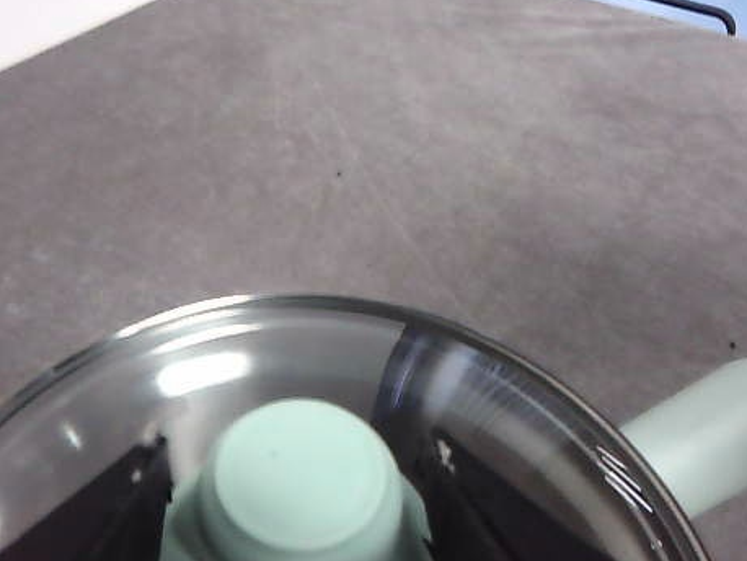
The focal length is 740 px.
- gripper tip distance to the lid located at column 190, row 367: 8 cm
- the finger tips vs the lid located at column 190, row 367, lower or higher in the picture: lower
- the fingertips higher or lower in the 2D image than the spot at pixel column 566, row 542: higher
